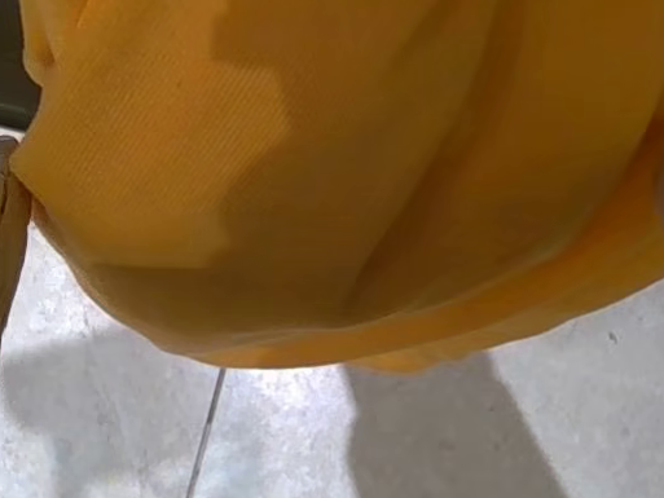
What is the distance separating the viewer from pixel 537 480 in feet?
1.74

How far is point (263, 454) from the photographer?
0.51 m

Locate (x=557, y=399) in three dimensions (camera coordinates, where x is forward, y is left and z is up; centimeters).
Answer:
(52.8, -13.7, -9.1)

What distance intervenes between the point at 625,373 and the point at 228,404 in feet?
0.80

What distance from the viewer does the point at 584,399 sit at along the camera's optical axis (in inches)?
20.84

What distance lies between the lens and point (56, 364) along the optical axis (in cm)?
49.4

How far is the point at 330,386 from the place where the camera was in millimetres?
512

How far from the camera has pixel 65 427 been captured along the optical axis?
499 millimetres

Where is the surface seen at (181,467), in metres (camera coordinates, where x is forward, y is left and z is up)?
(0.508, 0.092, -0.131)

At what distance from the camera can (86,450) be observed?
0.50m

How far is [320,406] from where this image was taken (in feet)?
1.68

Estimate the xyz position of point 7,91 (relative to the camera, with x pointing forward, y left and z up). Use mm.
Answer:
(169, 68, 33)

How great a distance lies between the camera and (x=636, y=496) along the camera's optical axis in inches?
21.21
